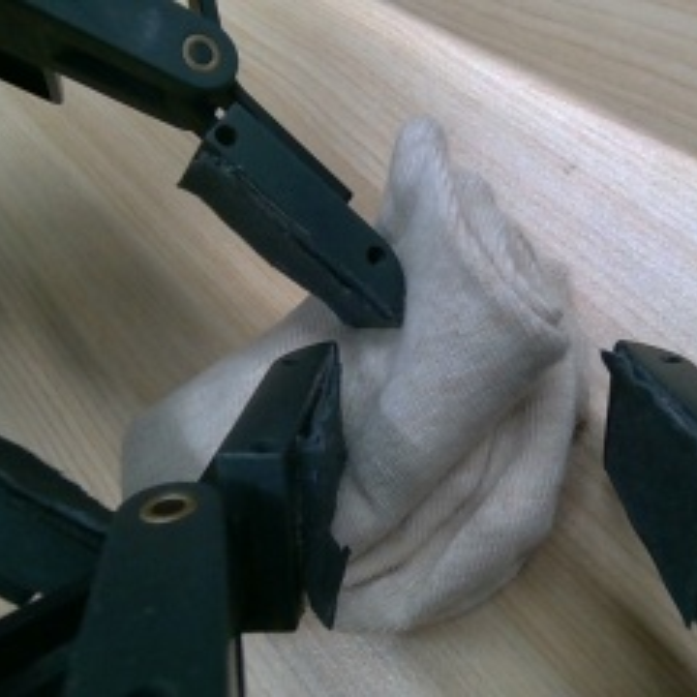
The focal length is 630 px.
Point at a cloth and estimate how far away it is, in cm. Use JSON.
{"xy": [460, 381], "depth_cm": 8.5}
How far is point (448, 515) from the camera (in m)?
0.095
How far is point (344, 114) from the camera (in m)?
0.163
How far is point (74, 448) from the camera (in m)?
0.147
